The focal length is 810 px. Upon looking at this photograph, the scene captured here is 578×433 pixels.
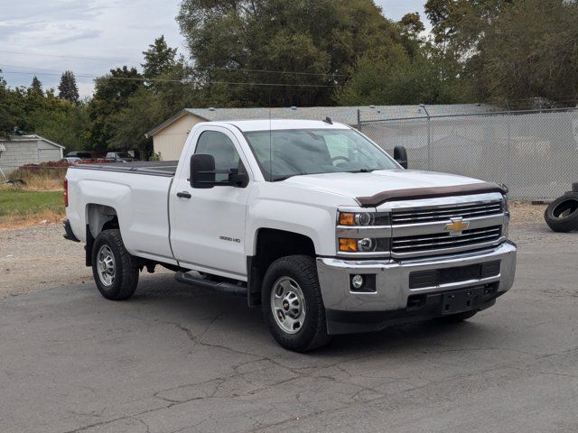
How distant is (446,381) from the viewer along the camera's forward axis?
19.6 ft

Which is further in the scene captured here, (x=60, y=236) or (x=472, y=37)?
(x=472, y=37)

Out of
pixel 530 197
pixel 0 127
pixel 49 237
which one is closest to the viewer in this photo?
pixel 49 237

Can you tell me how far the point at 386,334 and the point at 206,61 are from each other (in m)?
50.5

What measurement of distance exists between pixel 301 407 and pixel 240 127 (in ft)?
11.1

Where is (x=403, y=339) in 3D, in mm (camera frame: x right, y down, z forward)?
(1043, 1126, 7355)

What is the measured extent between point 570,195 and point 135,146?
53821 mm

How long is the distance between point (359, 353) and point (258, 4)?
5281cm

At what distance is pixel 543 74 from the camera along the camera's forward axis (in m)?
32.4

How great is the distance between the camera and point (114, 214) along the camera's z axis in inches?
384

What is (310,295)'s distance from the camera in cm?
669

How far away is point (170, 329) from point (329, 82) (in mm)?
52747

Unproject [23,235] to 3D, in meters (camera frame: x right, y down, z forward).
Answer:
(-5.48, 0.40, 16.64)

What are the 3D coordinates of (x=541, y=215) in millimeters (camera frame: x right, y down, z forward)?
(5401, -29, 17234)

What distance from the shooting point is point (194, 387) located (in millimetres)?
6086

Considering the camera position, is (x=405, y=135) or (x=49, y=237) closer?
(x=49, y=237)

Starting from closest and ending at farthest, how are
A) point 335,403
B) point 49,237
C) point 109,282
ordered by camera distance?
point 335,403 < point 109,282 < point 49,237

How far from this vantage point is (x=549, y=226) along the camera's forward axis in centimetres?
1488

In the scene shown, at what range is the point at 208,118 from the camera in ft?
129

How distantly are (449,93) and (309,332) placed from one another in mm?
45592

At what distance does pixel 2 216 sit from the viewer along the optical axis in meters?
20.4

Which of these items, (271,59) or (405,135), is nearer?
(405,135)

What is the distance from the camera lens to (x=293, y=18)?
56.4 meters
